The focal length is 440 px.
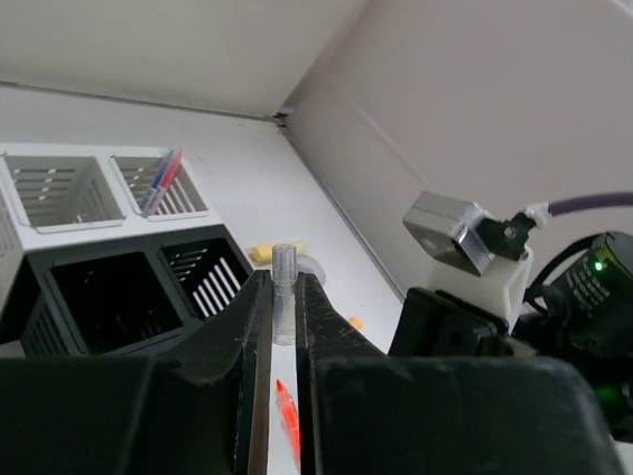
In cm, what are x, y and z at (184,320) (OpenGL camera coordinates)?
(-10.6, -6.7, -34.7)

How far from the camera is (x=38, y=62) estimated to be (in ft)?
1.90

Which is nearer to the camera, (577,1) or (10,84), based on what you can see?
(10,84)

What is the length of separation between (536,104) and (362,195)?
36.1 centimetres

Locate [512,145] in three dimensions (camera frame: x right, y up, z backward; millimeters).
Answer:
(329, 155, -740)

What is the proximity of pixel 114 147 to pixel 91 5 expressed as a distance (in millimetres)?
273

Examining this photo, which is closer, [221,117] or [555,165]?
[555,165]

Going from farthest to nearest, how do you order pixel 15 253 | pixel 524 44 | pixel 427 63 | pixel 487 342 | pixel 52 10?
pixel 427 63 > pixel 524 44 > pixel 52 10 > pixel 15 253 > pixel 487 342

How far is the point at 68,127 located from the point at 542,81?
712mm

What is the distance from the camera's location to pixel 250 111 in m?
0.91

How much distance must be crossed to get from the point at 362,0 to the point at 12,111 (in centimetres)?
62.0

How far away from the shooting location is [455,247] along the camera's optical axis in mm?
228

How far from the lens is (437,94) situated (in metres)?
0.81

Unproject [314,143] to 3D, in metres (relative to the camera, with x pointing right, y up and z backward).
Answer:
(-0.006, 0.213, -0.999)

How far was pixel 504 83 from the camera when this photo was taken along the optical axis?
2.406ft

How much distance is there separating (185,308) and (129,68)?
1.578ft

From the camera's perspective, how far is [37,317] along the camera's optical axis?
33.1cm

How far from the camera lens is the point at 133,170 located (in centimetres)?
44.3

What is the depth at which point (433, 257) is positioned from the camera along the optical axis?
0.861 ft

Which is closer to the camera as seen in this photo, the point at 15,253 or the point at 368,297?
the point at 15,253

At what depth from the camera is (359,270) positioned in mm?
795

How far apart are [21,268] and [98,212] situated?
10.3cm

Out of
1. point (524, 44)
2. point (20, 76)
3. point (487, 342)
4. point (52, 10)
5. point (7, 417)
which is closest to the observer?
point (7, 417)
